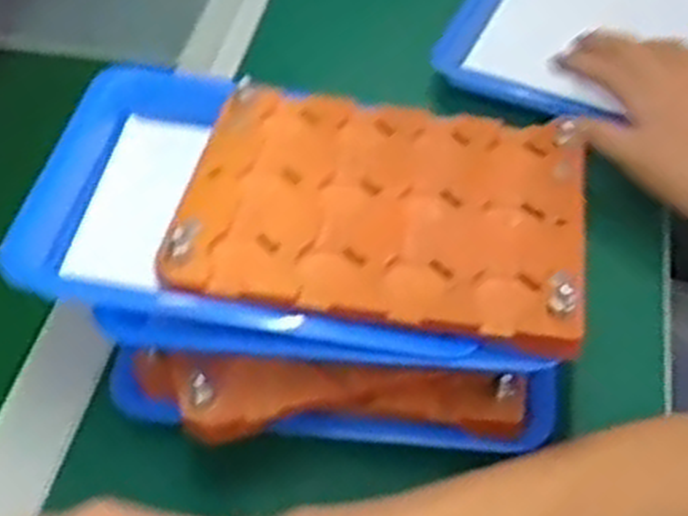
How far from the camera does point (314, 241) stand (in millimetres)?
472

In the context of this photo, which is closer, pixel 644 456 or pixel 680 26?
pixel 644 456

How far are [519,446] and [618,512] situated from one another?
6.9 cm

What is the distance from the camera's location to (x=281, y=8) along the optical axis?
976 millimetres

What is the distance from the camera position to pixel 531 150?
534 millimetres

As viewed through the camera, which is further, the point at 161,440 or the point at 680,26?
the point at 680,26

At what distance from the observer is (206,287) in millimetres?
453

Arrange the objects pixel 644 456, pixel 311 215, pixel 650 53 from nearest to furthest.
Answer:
1. pixel 644 456
2. pixel 311 215
3. pixel 650 53

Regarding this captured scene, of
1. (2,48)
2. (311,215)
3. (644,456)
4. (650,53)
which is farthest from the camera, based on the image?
(2,48)

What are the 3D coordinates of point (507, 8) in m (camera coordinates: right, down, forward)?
(0.143, -0.218, 0.886)

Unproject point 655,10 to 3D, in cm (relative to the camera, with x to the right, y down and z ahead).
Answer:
(24.7, -19.7, 80.0)

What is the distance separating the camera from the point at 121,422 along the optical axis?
50.3cm

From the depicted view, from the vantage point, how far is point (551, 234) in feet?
1.59

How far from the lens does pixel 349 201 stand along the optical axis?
19.60 inches

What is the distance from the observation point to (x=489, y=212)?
1.644 ft

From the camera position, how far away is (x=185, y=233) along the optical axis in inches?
18.39

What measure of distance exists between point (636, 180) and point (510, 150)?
0.313 ft

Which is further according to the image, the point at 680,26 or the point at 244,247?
the point at 680,26

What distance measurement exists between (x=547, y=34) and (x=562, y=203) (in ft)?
1.39

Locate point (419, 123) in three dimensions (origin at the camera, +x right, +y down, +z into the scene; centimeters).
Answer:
(4.0, -7.1, 54.0)

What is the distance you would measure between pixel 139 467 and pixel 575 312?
213 millimetres

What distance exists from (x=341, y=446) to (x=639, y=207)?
0.24 meters

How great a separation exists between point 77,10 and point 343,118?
32.0cm
